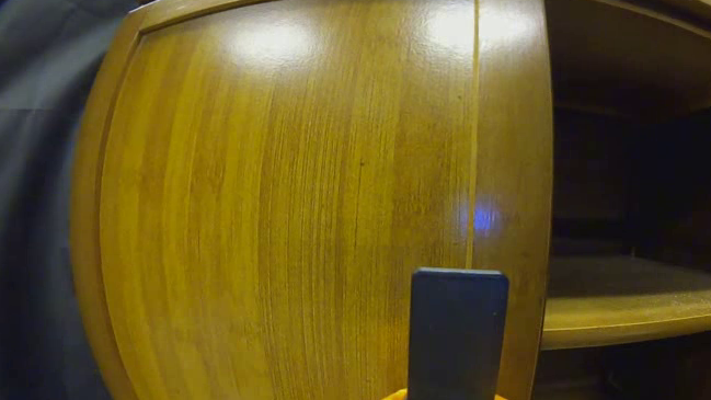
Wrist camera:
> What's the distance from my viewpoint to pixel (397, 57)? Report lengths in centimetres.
15.7 cm
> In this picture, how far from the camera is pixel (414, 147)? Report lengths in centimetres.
15.0 cm
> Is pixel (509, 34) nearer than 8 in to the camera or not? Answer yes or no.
yes
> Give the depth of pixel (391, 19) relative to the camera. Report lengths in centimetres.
16.0 cm
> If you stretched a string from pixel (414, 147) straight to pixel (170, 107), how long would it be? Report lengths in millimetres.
151 mm
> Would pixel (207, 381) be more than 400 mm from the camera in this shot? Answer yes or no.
no
